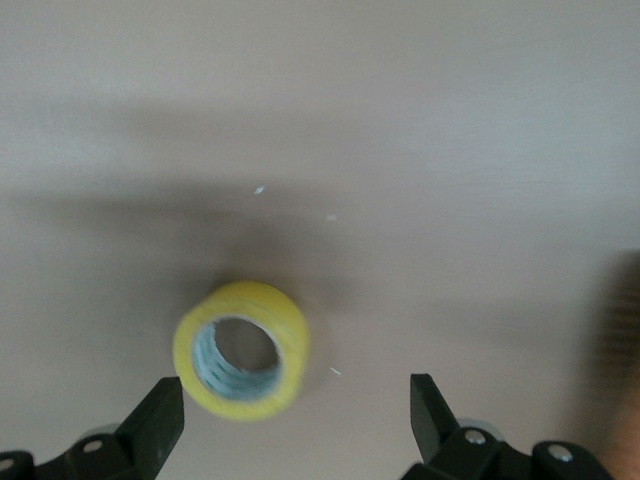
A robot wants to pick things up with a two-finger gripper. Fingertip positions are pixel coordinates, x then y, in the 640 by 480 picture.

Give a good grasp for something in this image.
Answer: [[228, 332], [309, 382]]

